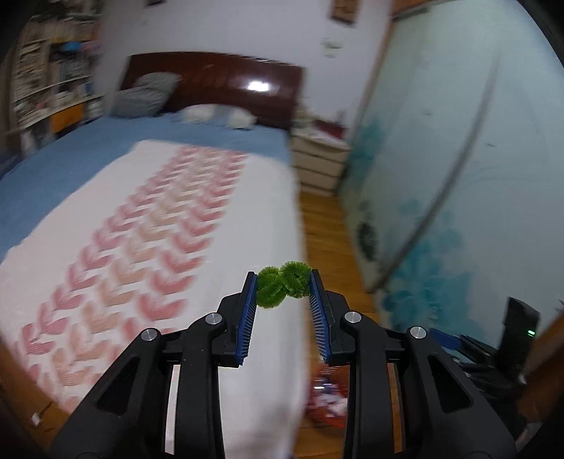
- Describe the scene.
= A black two-fingered gripper holds a small, bright green leafy-looking object in a bedroom. Behind it is a bed with a dark wooden headboard, blue bedding and a white cover with a red and peach leaf-like pattern. Shelves stand on the left, and pale panels with blue floral designs are on the right.
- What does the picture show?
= A black gripper holding a small green object in front of a bed in a bedroom.
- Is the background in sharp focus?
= No, it's blurry.
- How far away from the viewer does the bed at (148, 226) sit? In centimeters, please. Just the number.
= 52
